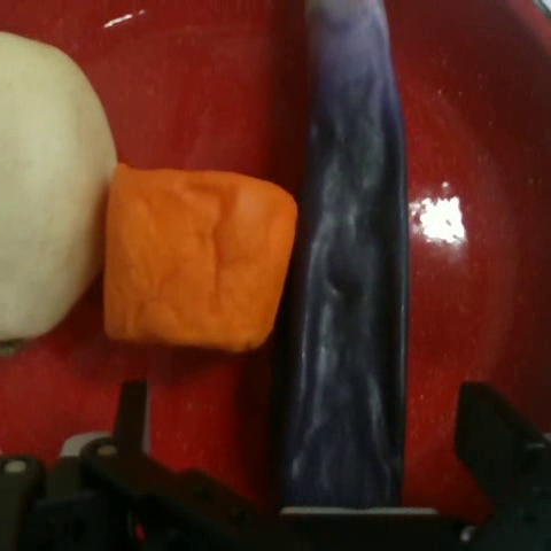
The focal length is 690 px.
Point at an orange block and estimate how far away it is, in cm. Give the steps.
Pixel: (198, 253)
Endpoints: (105, 249), (287, 267)
Apparent size = sqrt((287 - 105)^2 + (267 - 249)^2) = 183 px
Real size ≈ 5.0 cm
Depth = focal length * real size / apparent size = 690 * 5.0 / 183 = 18.9 cm
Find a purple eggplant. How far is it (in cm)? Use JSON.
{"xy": [340, 378], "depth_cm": 20.0}
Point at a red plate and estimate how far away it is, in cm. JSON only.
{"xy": [200, 83], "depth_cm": 24.7}
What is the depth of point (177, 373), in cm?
23.6
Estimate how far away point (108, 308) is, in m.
0.195
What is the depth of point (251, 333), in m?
0.189
